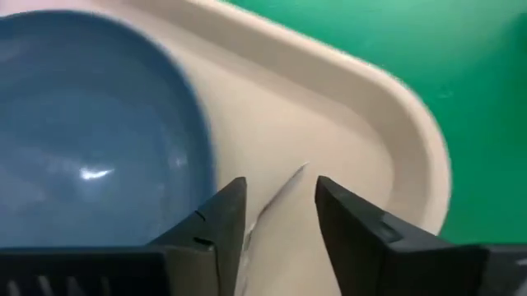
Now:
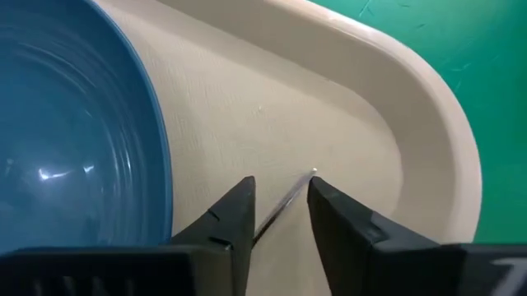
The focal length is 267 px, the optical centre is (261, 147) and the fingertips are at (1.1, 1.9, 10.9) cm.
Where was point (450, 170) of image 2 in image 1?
[425, 176]
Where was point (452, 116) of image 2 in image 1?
[429, 137]
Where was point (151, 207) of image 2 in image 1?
[199, 197]
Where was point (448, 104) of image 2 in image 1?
[427, 126]
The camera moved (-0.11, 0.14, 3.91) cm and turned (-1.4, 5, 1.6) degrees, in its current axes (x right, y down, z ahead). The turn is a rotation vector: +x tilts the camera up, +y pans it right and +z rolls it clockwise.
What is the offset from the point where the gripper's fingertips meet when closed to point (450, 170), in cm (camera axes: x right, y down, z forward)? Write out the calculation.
In image 1: (425, 176)
Lens distortion: small
With the camera's turn undone = (425, 176) rotated by (1.4, -5, -1.6) degrees = (395, 164)
Parallax in x = 395 - 450 = -55 px
Pixels from centre = 395 - 261 = 134 px
Depth = (focal length * move right - pixels from centre * move ahead) / parallax = (267 * (-0.11) - 134 * 3.91) / (-55) = (-29.37 - 523.94) / (-55) = -553.31 / (-55) = 10.1 cm
Right of the camera = (x - centre x) * depth / focal length = (450 - 261) * 10.1 / 267 = 7.1 cm
Down from the camera = (y - centre y) * depth / focal length = (170 - 147) * 10.1 / 267 = 0.9 cm
Offset = (right, down, depth) - fingertips = (7.1, 0.9, 10.1) - (1.1, 1.9, 10.9) = (6.0, -1.0, -0.8) cm
Between the fingers? no
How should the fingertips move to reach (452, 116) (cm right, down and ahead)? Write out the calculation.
In image 1: (429, 137)
Lens distortion: small
With the camera's turn undone = (429, 137) rotated by (1.4, -5, -1.6) degrees = (398, 127)
Parallax in x = 398 - 452 = -54 px
Pixels from centre = 398 - 261 = 137 px
Depth = (focal length * move right - pixels from centre * move ahead) / parallax = (267 * (-0.11) - 137 * 3.91) / (-54) = (-29.37 - 535.67) / (-54) = -565.04 / (-54) = 10.5 cm
Right of the camera = (x - centre x) * depth / focal length = (452 - 261) * 10.5 / 267 = 7.5 cm
Down from the camera = (y - centre y) * depth / focal length = (116 - 147) * 10.5 / 267 = -1.2 cm
Offset = (right, down, depth) - fingertips = (7.5, -1.2, 10.5) - (1.1, 1.9, 10.9) = (6.4, -3.1, -0.4) cm
Between the fingers? no
